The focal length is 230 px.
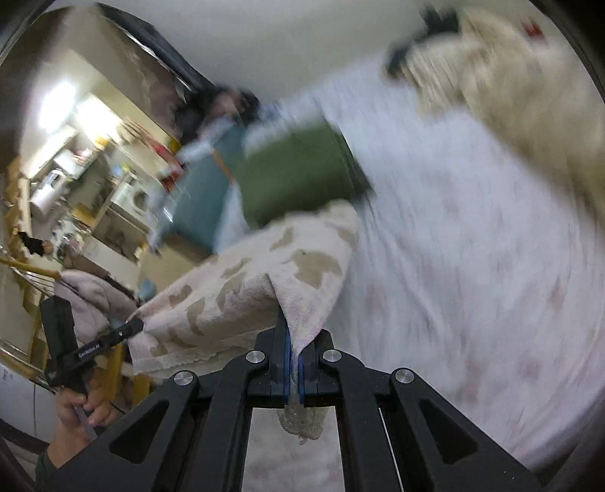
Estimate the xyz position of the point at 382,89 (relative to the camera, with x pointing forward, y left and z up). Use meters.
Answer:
(0.771, -0.386, 0.705)

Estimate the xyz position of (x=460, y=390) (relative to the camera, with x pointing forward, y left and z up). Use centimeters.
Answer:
(24.0, -25.7, -21.2)

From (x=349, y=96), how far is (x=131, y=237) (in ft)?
8.915

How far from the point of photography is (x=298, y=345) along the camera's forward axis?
0.308 ft

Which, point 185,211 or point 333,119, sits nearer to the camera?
point 185,211

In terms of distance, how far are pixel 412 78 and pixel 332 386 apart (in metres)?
1.096

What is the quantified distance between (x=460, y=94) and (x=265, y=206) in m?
0.717

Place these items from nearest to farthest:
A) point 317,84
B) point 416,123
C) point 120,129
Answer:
1. point 416,123
2. point 317,84
3. point 120,129

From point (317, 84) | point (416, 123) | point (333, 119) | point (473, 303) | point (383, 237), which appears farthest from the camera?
point (317, 84)

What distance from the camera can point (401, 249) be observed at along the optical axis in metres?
0.428

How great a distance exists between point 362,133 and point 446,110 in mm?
307

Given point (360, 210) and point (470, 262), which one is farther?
point (360, 210)

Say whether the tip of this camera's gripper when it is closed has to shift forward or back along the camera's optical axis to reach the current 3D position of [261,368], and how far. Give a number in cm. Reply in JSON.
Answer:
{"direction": "back", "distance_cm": 5.0}

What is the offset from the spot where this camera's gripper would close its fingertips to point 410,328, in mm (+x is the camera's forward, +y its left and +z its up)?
(214, -197, -93)

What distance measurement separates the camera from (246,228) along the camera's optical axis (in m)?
0.715

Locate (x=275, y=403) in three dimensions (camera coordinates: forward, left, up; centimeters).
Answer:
(7.0, 0.6, -5.3)

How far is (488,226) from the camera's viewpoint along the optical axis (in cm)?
32.8

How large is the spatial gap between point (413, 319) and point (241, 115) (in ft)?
4.353

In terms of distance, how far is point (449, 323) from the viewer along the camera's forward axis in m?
0.302

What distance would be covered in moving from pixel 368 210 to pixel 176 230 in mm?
528

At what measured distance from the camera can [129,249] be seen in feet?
7.565

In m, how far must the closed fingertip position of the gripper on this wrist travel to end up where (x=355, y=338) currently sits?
0.309

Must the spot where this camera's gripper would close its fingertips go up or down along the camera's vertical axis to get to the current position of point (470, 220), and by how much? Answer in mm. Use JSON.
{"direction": "up", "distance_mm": 100}

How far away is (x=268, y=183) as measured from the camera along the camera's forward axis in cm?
53.1

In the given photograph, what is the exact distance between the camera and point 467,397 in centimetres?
22.7

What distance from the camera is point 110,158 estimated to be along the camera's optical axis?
6.878ft
